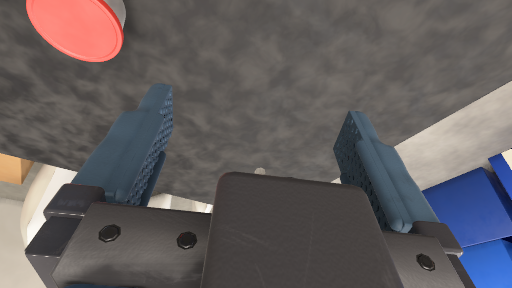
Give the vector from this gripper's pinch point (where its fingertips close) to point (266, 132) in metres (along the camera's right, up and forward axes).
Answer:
(0.021, 0.011, 0.453)

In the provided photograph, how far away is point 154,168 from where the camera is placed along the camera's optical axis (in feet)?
0.418

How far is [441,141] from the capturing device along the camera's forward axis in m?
1.814

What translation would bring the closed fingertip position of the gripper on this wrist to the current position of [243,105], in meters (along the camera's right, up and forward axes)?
(-0.026, 0.061, 0.385)

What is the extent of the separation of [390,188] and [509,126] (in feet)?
7.139

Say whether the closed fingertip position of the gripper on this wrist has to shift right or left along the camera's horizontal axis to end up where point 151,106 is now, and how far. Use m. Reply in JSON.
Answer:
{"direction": "left", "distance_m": 0.049}

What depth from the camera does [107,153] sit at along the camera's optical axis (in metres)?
0.098

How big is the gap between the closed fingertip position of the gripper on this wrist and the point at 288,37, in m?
0.308

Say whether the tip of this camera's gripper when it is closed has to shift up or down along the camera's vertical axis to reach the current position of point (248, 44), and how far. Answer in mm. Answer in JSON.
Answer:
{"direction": "up", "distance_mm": 140}

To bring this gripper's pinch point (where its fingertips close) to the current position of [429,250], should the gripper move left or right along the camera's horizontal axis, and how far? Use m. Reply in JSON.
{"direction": "right", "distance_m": 0.045}

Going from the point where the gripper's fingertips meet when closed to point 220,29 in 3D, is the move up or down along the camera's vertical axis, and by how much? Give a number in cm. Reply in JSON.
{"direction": "up", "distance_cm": 15.5}

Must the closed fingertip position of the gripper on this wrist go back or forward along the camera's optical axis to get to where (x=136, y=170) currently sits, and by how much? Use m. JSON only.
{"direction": "back", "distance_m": 0.061}

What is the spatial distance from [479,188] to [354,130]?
97.47 inches

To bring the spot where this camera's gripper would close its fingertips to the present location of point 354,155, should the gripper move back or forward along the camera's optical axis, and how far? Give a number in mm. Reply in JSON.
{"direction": "back", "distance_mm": 19}

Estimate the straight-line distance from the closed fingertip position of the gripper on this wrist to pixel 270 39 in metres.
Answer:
0.307

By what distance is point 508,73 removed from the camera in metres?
0.482

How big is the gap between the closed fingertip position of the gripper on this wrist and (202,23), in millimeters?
306

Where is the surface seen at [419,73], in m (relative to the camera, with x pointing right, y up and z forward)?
(0.281, 0.121, 0.481)

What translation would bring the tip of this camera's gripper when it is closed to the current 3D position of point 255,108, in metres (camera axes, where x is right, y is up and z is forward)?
(-0.003, 0.056, 0.392)

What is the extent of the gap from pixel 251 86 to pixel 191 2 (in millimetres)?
171
